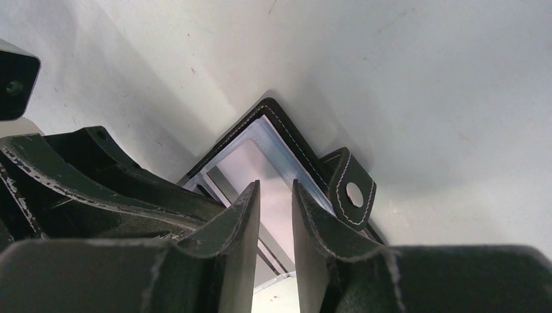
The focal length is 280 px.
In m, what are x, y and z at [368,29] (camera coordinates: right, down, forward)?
(0.035, -0.049, 0.107)

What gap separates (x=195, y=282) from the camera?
0.145 feet

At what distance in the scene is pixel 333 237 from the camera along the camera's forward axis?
0.259ft

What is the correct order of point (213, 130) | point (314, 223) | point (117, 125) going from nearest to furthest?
point (314, 223), point (213, 130), point (117, 125)

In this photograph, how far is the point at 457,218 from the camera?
0.403 feet

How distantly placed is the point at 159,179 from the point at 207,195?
3.5 centimetres

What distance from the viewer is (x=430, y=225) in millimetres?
131

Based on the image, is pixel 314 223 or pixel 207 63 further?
pixel 207 63

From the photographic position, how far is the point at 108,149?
186 mm

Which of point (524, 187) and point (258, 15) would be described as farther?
point (258, 15)

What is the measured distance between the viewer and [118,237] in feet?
0.502

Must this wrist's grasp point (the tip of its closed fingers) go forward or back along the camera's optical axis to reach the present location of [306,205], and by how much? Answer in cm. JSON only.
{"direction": "back", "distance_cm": 4.2}

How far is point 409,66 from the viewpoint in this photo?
106mm

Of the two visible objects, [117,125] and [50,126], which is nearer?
[117,125]

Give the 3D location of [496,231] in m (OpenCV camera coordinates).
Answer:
(0.092, 0.032, 0.117)

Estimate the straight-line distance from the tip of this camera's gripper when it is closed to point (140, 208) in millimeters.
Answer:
73

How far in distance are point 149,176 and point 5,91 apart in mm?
91

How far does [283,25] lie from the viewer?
0.123 m

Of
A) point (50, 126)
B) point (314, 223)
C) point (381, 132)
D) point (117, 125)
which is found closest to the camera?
point (314, 223)

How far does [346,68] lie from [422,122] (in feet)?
0.124

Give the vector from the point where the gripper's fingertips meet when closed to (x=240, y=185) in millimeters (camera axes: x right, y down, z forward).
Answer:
(-22, 1, 26)

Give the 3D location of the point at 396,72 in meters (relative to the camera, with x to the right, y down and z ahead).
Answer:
(0.046, -0.033, 0.109)

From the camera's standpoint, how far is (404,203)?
0.133 meters

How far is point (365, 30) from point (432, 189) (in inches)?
2.88

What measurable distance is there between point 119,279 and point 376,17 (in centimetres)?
11.2

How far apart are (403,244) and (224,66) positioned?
0.131 metres

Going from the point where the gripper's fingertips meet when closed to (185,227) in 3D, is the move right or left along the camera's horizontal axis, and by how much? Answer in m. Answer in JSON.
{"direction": "left", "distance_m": 0.050}
